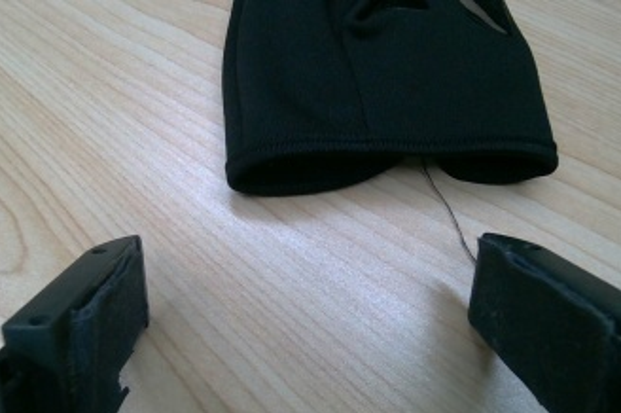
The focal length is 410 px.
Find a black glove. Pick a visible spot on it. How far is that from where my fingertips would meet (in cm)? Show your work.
Where the fingertips would meet: at (304, 251), depth ≈ 11.2 cm
Black glove: at (368, 82), depth ≈ 11.9 cm
Ahead = object depth - fingertip depth = 11.9 - 11.2 = 0.7 cm
Right of the fingertips ≈ 1.9 cm
Down from the fingertips ≈ -4.9 cm
Straight-line distance = √(ahead² + right² + down²) = √(0.7² + 1.9² + (-4.9)²) = 5.3 cm
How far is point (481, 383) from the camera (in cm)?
9.4
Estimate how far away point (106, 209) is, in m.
0.116
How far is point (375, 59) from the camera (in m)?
0.124
